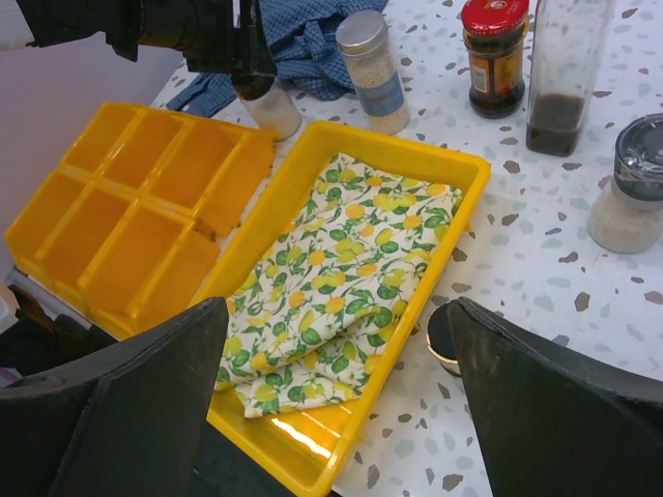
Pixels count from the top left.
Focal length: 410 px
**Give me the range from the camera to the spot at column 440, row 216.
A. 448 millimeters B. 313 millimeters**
A

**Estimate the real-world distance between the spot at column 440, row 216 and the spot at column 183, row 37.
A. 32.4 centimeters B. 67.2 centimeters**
A

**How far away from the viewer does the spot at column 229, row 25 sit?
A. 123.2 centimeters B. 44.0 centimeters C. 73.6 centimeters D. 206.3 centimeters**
B

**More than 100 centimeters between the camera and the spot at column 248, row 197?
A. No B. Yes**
A

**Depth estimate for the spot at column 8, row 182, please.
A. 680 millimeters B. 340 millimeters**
A

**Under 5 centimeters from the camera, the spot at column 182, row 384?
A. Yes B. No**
B

